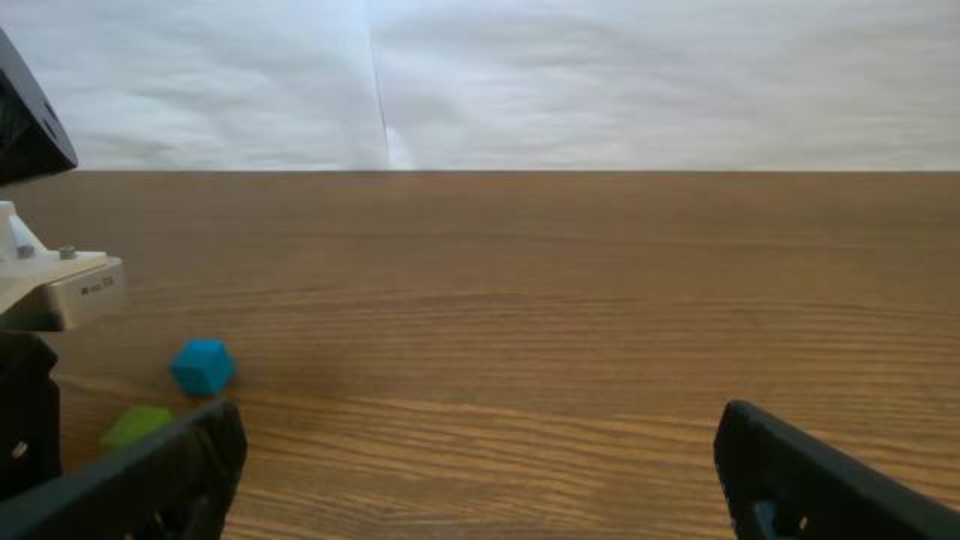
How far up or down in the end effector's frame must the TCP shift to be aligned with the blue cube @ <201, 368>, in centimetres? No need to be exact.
The gripper's vertical error to the blue cube @ <201, 368>, expressed in its own frame, is 14cm down.

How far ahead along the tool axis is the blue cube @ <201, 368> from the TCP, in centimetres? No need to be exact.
Along the tool axis, the blue cube @ <201, 368> sits beyond the tool tip by 18cm.

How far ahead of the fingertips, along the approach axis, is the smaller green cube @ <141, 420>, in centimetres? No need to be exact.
The axial distance from the jaws to the smaller green cube @ <141, 420> is 14cm.

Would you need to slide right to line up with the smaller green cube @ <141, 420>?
no

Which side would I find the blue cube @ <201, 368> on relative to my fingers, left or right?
To line up with the blue cube @ <201, 368>, the gripper must shift left.

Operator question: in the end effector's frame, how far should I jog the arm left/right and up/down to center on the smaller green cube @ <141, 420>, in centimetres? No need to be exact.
In gripper coordinates, pointing the fingers straight at the smaller green cube @ <141, 420> calls for a shift of 20cm to the left and 14cm down.

